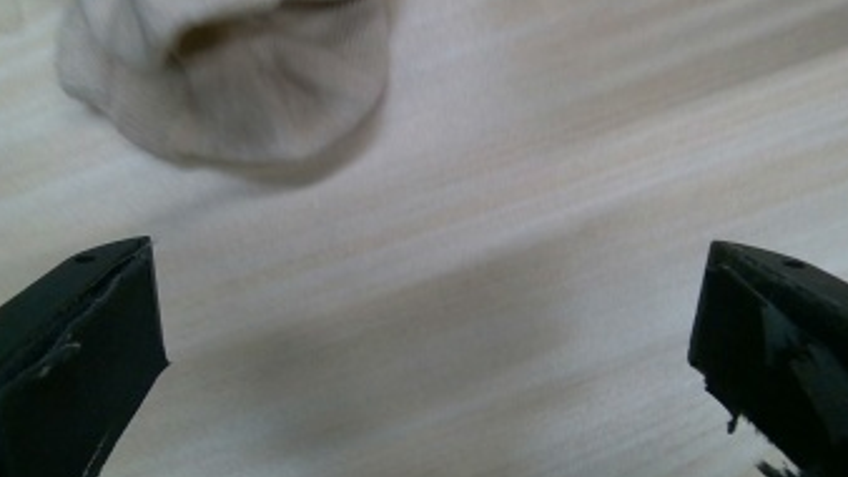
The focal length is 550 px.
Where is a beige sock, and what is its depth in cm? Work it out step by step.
Position in the image: (222, 38)
Edges: (58, 45), (387, 45)
Span in the image = 387 - 58 = 329 px
Actual span ≈ 8.1 cm
Distance from the camera = focal length × actual span / span in the image = 550 × 8.1 / 329 = 13.5 cm
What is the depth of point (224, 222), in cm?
12.8
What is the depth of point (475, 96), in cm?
13.1
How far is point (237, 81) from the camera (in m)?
0.13
